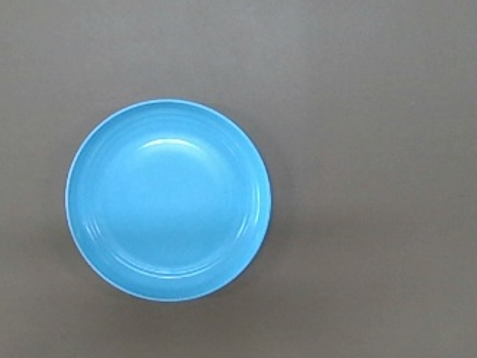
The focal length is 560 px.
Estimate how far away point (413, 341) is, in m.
0.579
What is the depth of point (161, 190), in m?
0.556
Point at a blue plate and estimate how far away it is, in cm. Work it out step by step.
Position in the image: (167, 200)
Endpoints: (65, 201), (271, 201)
Size in the image = 271 − 65 = 206 px
True size ≈ 19.7 cm
Distance from the camera = focal length × true size ÷ size in the image = 560 × 19.7 ÷ 206 = 53.6 cm
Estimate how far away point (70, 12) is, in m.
0.540
